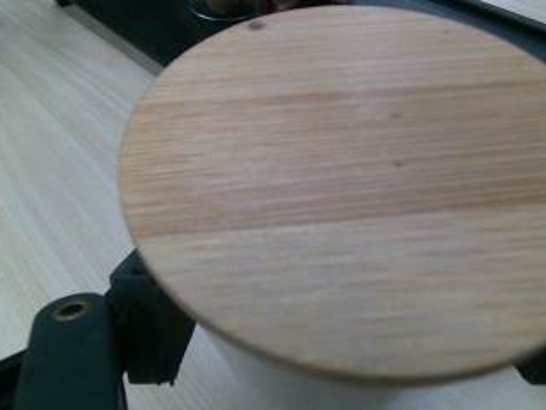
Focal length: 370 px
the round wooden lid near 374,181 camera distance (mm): 44
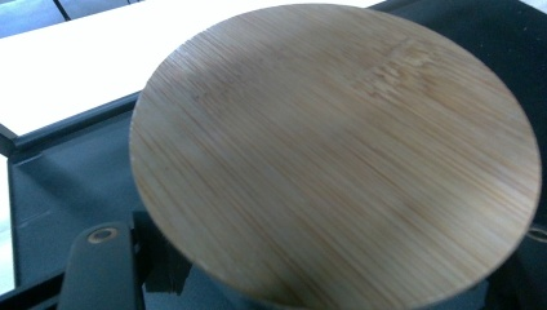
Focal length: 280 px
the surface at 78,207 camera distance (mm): 143
